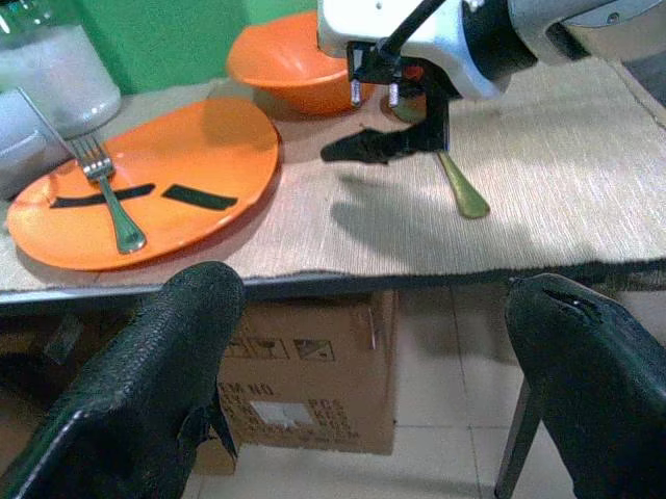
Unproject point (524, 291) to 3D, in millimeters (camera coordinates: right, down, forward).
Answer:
(42, 9, 93)

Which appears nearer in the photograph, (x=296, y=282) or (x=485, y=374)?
(x=296, y=282)

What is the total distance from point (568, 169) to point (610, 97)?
9.7 centimetres

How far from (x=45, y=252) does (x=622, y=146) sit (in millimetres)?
408

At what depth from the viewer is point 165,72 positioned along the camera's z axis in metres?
0.48

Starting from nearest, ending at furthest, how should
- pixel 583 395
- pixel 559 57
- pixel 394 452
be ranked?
1. pixel 583 395
2. pixel 559 57
3. pixel 394 452

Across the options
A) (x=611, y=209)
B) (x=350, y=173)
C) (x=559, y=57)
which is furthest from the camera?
(x=350, y=173)

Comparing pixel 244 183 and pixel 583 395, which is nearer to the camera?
pixel 583 395

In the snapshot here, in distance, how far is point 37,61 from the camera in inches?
15.78

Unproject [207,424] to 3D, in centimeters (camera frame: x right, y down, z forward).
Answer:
(-2.4, 3.2, 7.9)

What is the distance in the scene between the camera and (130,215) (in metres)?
0.32

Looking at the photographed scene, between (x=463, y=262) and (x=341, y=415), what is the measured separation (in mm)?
490

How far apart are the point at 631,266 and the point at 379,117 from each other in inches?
8.75

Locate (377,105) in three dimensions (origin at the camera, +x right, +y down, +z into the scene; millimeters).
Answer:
(36, -132, 377)

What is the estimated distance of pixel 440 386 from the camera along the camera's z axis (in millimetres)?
792

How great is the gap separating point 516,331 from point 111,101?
498mm

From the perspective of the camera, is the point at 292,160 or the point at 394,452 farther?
the point at 394,452

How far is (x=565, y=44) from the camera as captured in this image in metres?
0.17

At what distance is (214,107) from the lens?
403mm

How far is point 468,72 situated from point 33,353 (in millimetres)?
573

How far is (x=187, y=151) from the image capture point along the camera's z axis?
373 mm

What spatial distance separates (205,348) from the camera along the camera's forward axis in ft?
0.26

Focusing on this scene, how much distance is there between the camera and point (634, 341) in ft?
0.22
